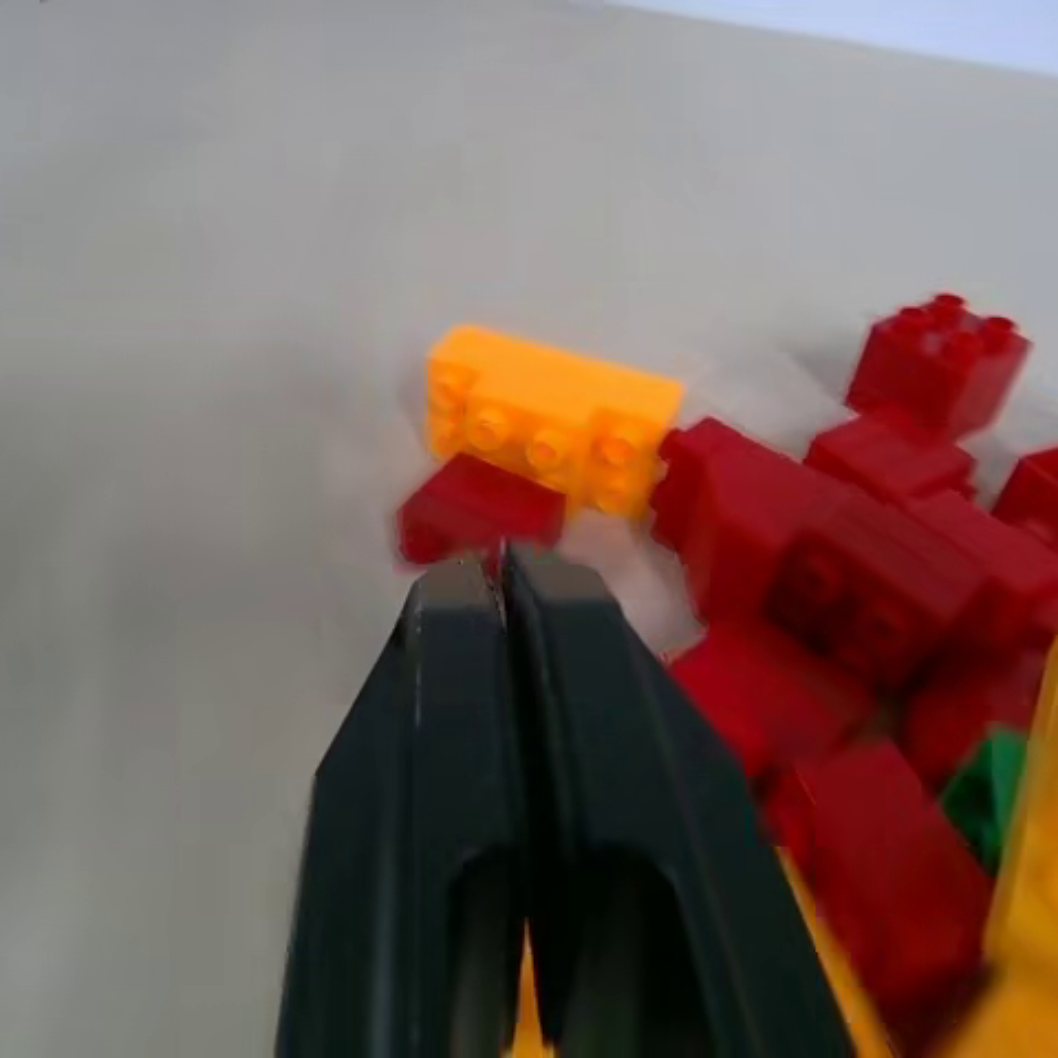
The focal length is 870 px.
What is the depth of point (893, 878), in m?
0.122
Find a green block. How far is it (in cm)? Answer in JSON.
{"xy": [984, 787], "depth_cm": 13.1}
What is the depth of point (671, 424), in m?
0.194
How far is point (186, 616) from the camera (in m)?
0.186
